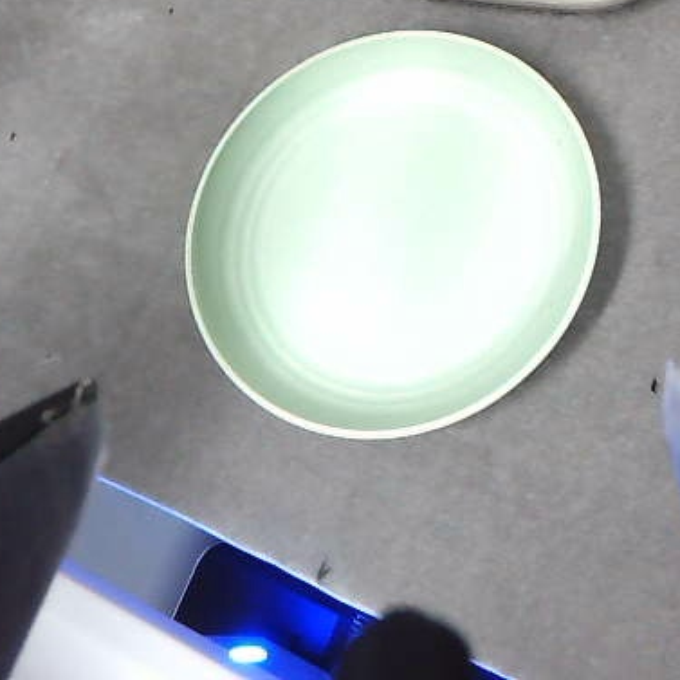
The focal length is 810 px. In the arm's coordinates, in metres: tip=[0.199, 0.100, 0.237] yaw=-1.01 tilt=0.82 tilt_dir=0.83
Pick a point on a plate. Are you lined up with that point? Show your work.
Plate: at (395, 219)
Spot straight below the gripper: (532, 523)
Offset right in the image: about -0.057 m
Offset up in the image: about 0.139 m
Image right, in the arm's axes = (cos(yaw), sin(yaw)) = (cos(-1.01), sin(-1.01)) = (0.532, -0.847)
Image up, in the arm's axes = (-sin(yaw), cos(yaw)) = (0.847, 0.532)
Move = offset right * image right + offset up * image up = -0.057 * (0.532, -0.847) + 0.139 * (0.847, 0.532) = (0.087, 0.122) m
Target = tip + move = (0.199, 0.100) + (0.087, 0.122) = (0.286, 0.222) m
Distance to move = sqrt(0.087^2 + 0.122^2) = 0.150 m
Lined up (within 0.02 m)? 0.150 >= 0.02, so no
